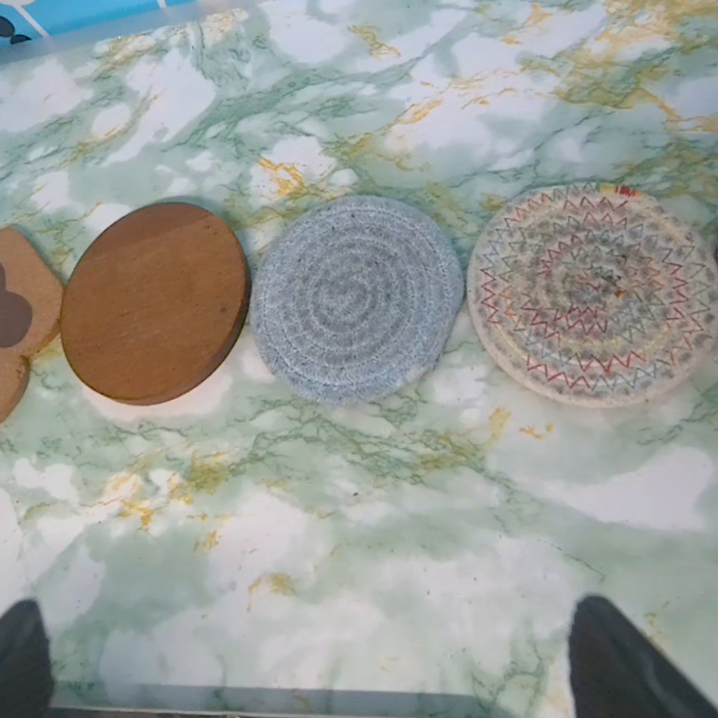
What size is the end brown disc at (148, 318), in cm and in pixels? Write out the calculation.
Physical size ≈ 10.9 cm
Edge pixels: (109, 397), (203, 209)
Apparent size = √((203 − 109)² + (397 − 209)²) = 210 px
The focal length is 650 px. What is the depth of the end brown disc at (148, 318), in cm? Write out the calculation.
Distance = focal length × physical size / apparent size = 650 × 10.9 / 210 = 33.7 cm
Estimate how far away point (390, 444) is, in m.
0.299
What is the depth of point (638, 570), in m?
0.254
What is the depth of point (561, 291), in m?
0.301
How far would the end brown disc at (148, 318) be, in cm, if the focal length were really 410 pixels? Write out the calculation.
Distance = focal length × physical size / apparent size = 410 × 10.9 / 210 = 21.3 cm
